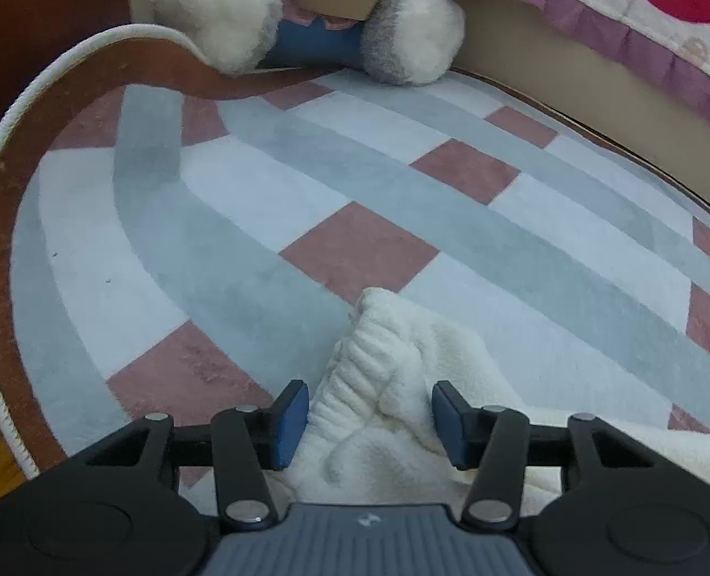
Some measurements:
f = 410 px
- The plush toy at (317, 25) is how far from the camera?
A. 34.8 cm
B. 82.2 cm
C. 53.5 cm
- A
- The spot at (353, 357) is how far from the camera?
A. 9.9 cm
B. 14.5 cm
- B
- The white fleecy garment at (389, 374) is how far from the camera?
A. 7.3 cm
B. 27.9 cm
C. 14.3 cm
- C
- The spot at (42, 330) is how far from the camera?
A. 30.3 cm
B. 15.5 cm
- B
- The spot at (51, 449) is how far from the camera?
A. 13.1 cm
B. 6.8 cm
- A
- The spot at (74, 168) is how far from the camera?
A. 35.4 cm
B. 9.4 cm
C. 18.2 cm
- C
